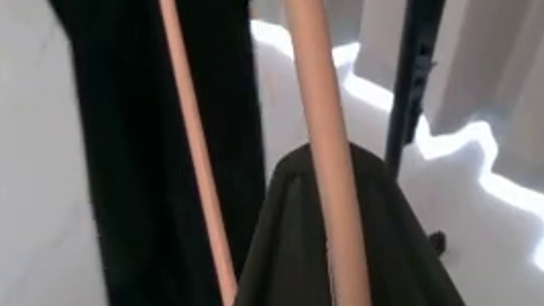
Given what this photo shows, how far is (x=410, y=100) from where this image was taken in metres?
0.86

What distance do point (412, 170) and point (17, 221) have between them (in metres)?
0.85

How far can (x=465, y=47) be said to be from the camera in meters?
1.30

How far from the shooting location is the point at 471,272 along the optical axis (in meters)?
1.29

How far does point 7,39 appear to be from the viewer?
173.1 cm

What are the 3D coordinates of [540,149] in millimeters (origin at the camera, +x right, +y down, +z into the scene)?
(531, -6, 1298)

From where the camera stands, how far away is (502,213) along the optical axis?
4.475 feet

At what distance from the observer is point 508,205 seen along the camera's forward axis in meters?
1.37

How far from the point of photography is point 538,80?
48.26 inches

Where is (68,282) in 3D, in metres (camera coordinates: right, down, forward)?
(-0.398, 0.253, 1.282)

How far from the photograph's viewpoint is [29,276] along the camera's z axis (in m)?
1.29

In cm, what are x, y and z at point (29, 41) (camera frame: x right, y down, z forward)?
(-63.2, -29.0, 173.0)

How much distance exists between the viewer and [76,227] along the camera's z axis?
1.37 m
